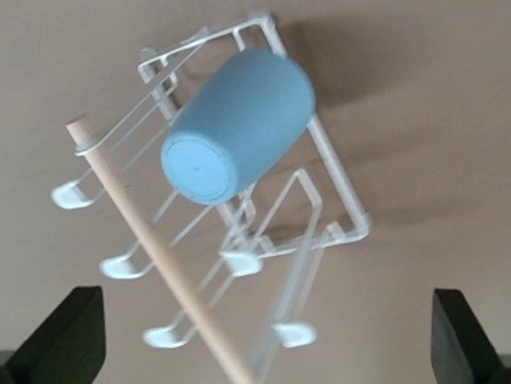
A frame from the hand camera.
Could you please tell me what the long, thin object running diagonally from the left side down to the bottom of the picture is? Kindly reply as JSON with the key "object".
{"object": "wooden rod"}

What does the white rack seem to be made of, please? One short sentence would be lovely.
It seems to be made of coated metal wire.

Am I, at my fingertips, closer than 0.4m to the light-blue cup @ x=238, y=122?
Yes.

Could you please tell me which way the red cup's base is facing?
The cup is blue; its base faces lower left.

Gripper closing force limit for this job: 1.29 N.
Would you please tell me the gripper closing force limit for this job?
1.29 N

